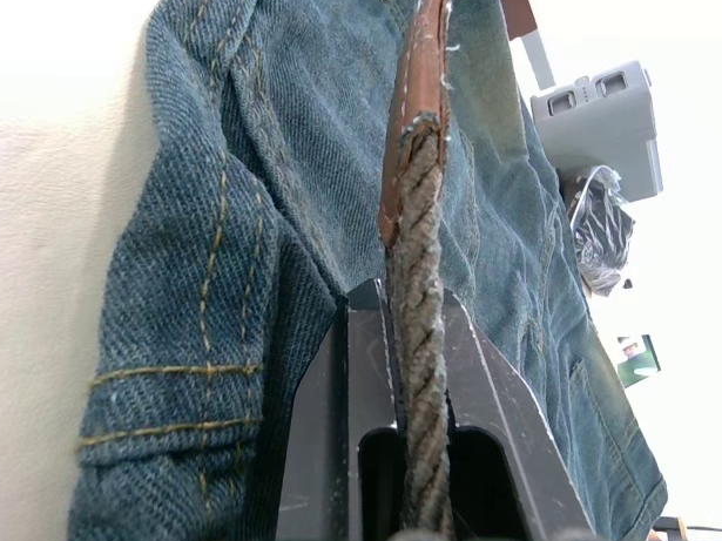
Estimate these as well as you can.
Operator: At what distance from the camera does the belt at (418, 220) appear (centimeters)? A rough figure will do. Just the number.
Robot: 6
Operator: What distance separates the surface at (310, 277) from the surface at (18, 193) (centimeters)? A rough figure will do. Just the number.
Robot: 5
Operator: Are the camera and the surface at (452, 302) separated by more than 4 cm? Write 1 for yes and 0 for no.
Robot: 1
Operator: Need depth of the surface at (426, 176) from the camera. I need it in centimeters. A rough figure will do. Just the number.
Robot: 6
